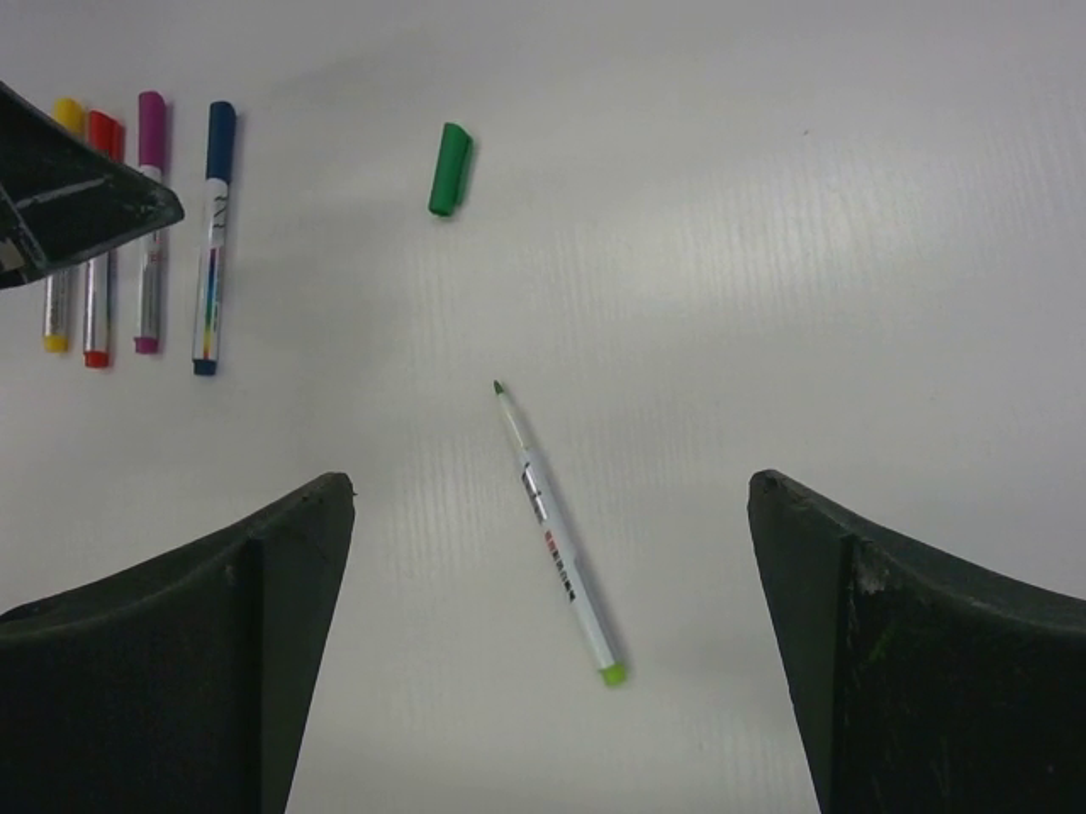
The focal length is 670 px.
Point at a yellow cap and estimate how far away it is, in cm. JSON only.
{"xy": [65, 102], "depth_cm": 36.2}
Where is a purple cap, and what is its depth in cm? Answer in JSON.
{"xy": [153, 105], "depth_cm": 35.0}
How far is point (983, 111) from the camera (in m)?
0.264
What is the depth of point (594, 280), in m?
0.292
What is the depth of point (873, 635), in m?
0.092
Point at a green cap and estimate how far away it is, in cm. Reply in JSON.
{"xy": [613, 674], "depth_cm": 26.5}
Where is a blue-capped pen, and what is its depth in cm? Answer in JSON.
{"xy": [224, 119], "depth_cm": 33.9}
